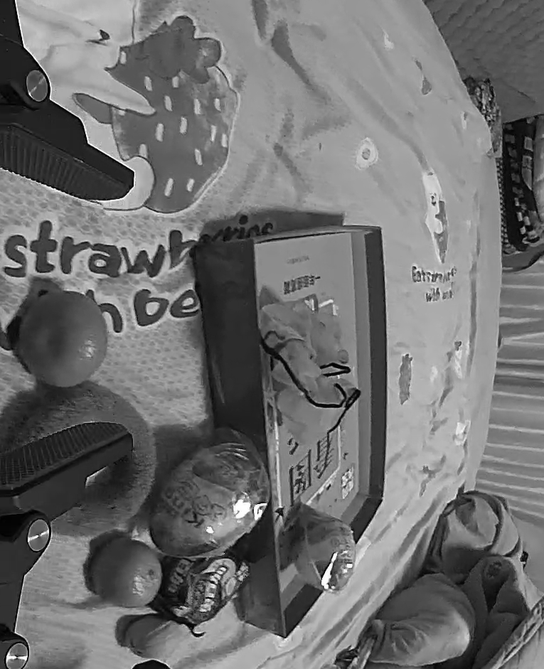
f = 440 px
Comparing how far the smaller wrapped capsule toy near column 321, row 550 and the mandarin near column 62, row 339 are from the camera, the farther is the smaller wrapped capsule toy.
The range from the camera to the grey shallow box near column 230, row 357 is 24.1 cm.
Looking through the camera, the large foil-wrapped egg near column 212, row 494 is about 20.6 cm away.
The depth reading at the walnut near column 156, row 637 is 20.3 cm.
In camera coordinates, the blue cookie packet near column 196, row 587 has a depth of 22.6 cm.
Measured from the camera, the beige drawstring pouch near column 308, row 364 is 23.1 cm away.
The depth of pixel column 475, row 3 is 70.9 cm.
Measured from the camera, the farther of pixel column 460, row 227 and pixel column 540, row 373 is pixel column 540, row 373.
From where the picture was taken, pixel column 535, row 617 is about 62.3 cm away.
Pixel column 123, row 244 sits 19.4 cm from the camera.
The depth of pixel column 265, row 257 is 28.3 cm.
